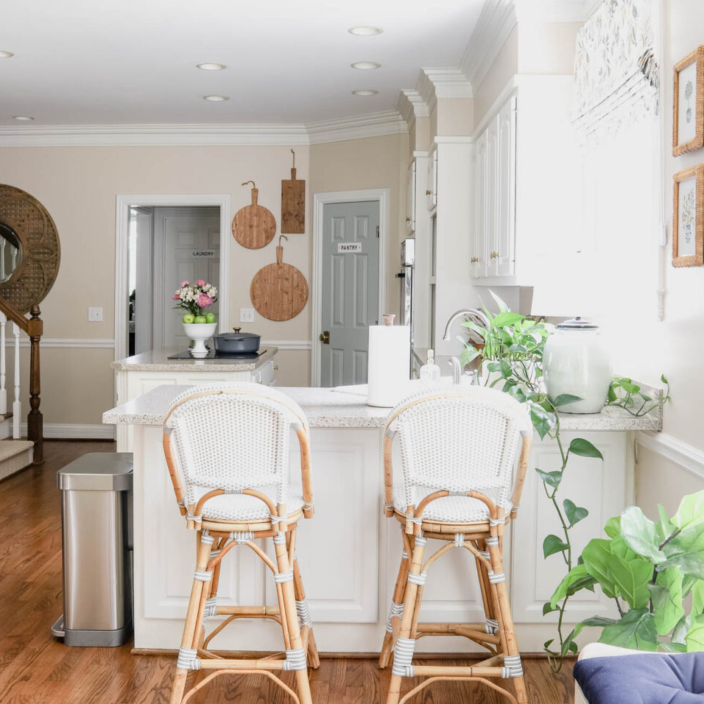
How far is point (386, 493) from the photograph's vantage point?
2.42 metres

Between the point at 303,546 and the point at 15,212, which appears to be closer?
the point at 303,546

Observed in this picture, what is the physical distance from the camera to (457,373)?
283cm

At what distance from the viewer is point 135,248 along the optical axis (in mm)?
8014

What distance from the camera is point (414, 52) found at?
4622 millimetres

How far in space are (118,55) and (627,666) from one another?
13.9 feet

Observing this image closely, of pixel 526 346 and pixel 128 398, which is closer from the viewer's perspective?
pixel 526 346

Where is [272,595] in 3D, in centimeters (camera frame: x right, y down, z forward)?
(-26, 80, 281)

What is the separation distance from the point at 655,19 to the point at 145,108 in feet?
14.0

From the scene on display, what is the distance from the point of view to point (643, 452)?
279 cm

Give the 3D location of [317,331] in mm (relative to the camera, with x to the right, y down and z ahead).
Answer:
(-272, -157, 6689)

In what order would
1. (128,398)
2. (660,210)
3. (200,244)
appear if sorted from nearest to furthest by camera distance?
(660,210)
(128,398)
(200,244)

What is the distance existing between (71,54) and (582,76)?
112 inches

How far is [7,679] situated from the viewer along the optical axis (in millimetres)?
2638

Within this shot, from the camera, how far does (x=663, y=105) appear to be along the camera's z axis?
2612 mm

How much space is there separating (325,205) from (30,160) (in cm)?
239

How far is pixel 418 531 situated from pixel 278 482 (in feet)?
1.33

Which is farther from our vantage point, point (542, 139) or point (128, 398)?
point (128, 398)

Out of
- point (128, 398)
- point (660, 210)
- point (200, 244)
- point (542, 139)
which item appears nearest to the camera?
point (660, 210)

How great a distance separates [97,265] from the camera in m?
6.86

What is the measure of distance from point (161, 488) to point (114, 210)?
451cm

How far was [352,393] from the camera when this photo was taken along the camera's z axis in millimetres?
3179

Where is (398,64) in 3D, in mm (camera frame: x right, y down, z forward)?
(265, -1628, 4880)
